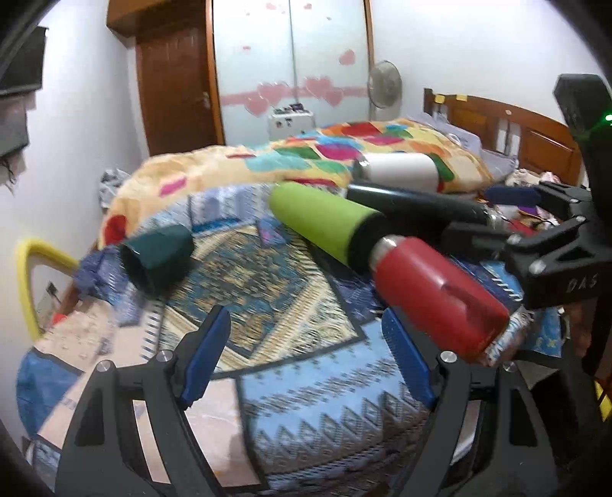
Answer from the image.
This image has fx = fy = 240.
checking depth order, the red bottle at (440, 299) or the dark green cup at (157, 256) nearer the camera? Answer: The red bottle
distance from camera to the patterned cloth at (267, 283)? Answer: 24.1 centimeters
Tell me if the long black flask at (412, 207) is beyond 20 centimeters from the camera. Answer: Yep
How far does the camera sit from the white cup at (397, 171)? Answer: 33.1 centimeters
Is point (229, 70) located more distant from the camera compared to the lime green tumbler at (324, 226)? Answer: Yep
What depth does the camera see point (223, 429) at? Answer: 11.5 centimeters
